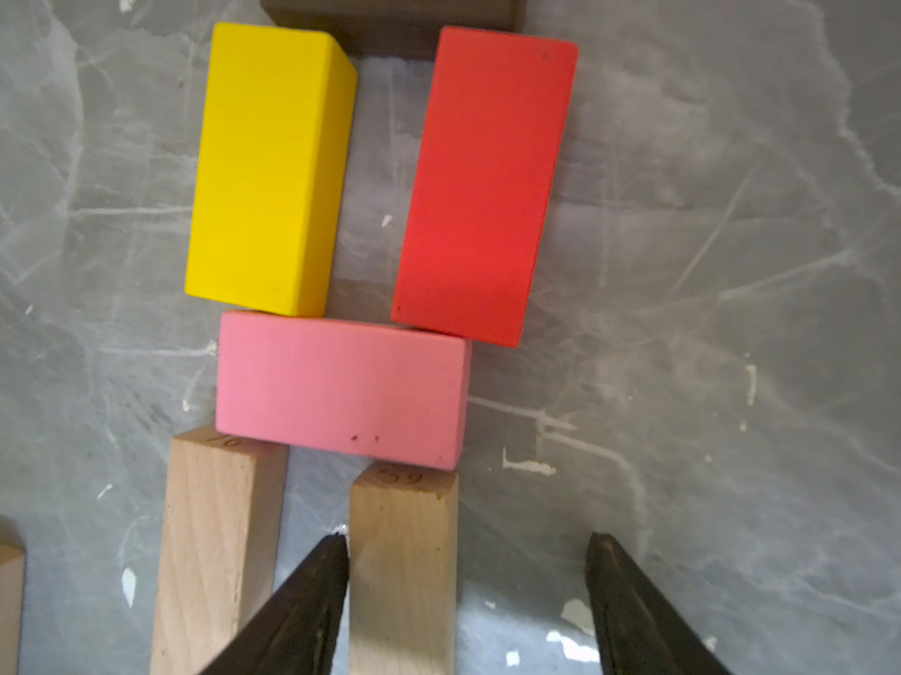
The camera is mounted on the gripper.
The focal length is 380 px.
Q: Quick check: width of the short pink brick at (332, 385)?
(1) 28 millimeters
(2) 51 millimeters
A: 1
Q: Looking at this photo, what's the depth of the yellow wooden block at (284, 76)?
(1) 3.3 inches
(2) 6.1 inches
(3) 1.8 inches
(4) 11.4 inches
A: 1
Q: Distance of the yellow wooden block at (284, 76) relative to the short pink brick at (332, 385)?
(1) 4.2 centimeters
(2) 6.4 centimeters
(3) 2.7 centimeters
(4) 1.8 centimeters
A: 2
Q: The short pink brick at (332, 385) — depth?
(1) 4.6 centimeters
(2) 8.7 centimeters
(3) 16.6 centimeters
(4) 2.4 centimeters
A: 2
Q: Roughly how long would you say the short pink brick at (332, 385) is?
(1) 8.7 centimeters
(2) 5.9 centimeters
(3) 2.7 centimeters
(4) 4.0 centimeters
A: 2
